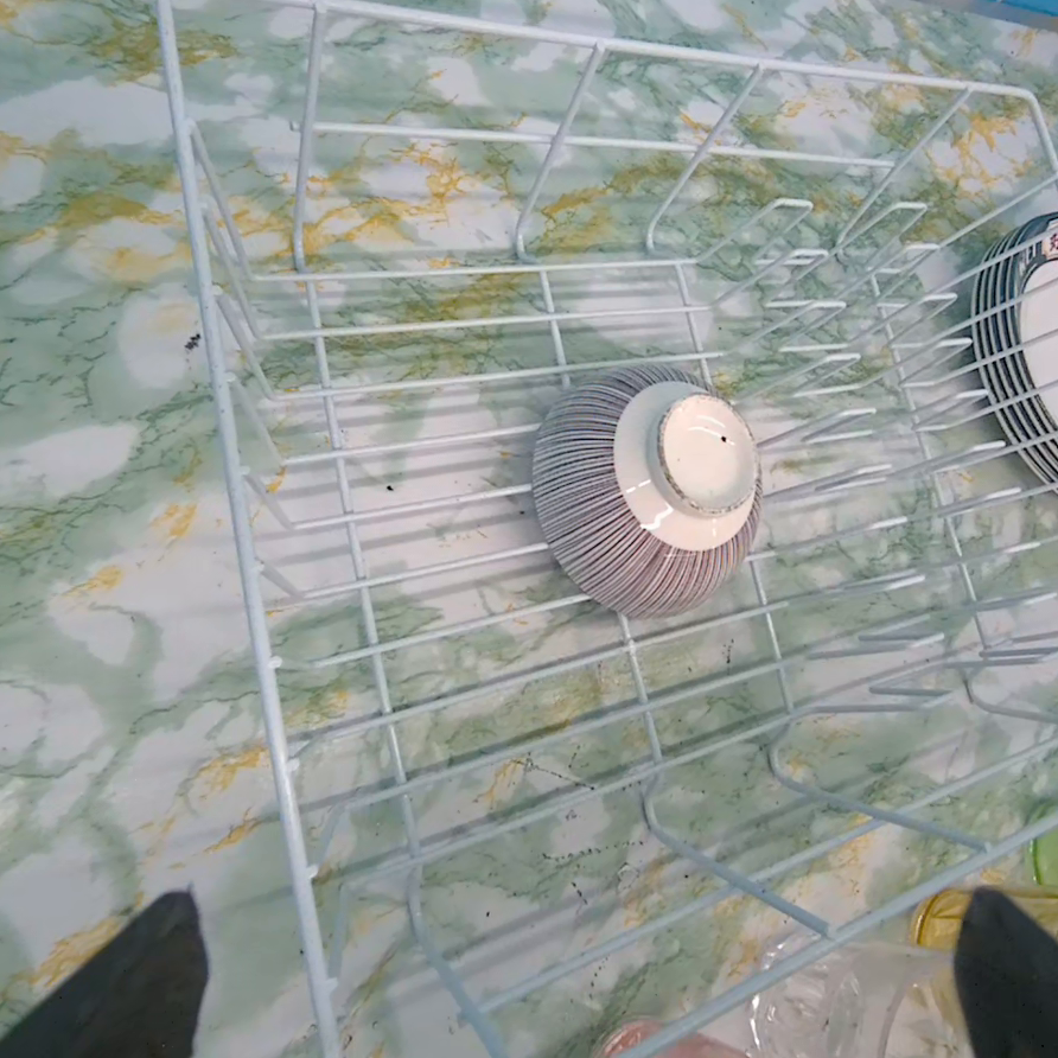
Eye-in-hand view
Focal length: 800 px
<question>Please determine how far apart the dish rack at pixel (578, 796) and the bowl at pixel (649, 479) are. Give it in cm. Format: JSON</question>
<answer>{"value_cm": 13.9}</answer>
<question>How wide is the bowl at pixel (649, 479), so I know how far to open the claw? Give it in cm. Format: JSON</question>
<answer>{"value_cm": 9.6}</answer>
